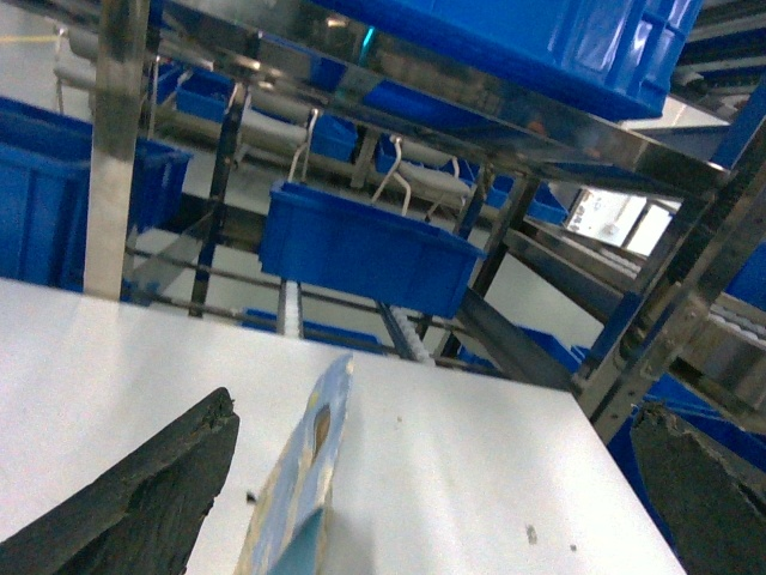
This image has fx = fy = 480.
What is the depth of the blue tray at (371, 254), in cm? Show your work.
Real span: about 44.7 cm
Edge pixels: (266, 223), (466, 282)
Span in pixels = sqrt((466 - 266)^2 + (282 - 223)^2) = 209 px
Depth = focal length * real span / span in pixels = 480 * 44.7 / 209 = 102.7 cm
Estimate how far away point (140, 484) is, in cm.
7.0
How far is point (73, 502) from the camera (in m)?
0.07
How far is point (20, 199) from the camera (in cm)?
54.5
